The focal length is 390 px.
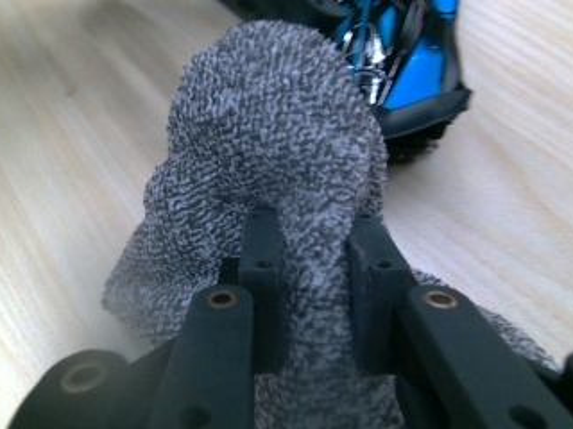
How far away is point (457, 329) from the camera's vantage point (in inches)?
2.40

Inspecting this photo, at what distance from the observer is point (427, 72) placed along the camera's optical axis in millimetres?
122

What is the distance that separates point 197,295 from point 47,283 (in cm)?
10.1

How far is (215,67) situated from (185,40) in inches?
4.13

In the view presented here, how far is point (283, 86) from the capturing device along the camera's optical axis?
9.0 centimetres

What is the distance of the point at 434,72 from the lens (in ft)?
0.395

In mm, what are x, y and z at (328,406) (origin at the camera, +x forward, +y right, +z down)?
(77, 8, 38)

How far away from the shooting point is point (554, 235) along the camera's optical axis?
126 millimetres

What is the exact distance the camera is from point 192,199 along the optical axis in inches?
3.67

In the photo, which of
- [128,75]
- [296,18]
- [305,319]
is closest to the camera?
[305,319]

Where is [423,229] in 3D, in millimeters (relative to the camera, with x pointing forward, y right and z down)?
(132, 46, 5)

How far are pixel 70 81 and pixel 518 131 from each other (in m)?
0.192

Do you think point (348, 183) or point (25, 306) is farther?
point (25, 306)

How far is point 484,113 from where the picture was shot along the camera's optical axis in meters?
0.148

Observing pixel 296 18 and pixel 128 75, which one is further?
pixel 128 75

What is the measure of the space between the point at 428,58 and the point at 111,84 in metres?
0.135

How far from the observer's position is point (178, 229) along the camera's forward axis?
9.3cm

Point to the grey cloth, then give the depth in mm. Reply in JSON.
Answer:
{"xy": [271, 152], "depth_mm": 88}
